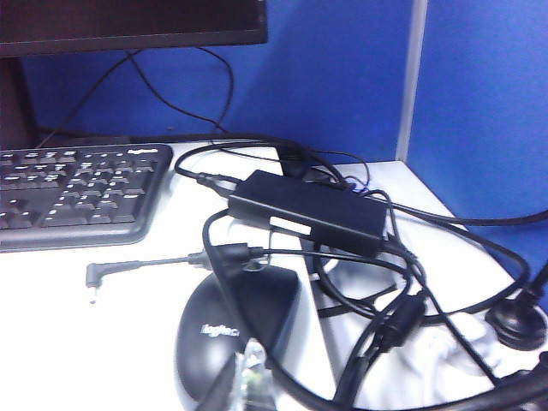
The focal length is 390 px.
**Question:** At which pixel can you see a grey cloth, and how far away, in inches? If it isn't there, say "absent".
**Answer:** absent

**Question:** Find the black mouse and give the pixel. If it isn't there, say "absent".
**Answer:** [232, 329]

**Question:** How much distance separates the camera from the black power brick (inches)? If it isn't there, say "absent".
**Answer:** about 12.6 inches

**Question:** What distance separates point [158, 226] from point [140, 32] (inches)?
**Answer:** about 7.0 inches

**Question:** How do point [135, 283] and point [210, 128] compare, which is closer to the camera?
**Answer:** point [135, 283]

